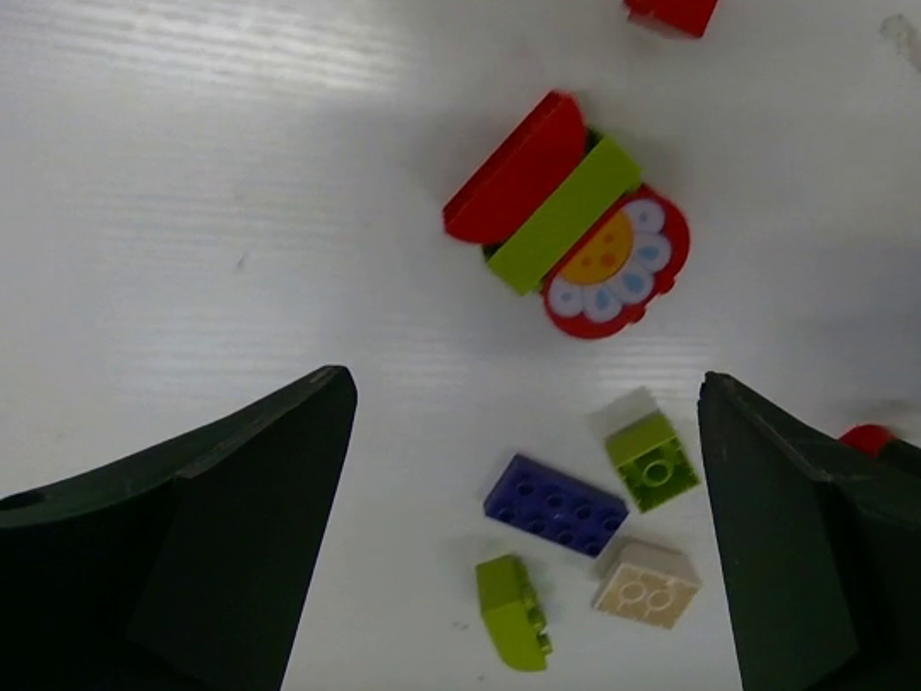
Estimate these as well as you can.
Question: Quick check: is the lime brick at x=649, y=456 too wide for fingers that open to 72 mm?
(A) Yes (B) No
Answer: (B) No

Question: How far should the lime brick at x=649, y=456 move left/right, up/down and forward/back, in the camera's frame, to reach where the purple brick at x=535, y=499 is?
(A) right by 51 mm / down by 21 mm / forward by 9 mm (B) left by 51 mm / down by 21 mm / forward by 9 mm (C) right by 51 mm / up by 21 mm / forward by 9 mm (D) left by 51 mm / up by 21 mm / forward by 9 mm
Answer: (B) left by 51 mm / down by 21 mm / forward by 9 mm

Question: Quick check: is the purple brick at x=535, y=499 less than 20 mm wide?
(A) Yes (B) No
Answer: (B) No

